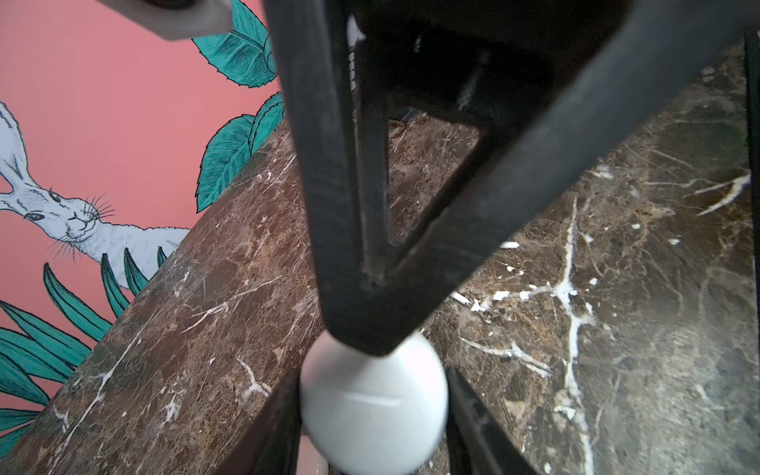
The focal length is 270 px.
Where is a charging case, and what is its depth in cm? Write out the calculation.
Pixel: (370, 411)
Endpoints: (301, 403), (447, 402)
Apparent size = √((447 − 301)² + (403 − 402)²) = 146 px
Physical size ≈ 4.5 cm
Distance = focal length × physical size ÷ apparent size = 270 × 4.5 ÷ 146 = 8.3 cm
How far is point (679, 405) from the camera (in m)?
0.182
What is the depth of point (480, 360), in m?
0.238
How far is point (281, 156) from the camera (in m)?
0.543
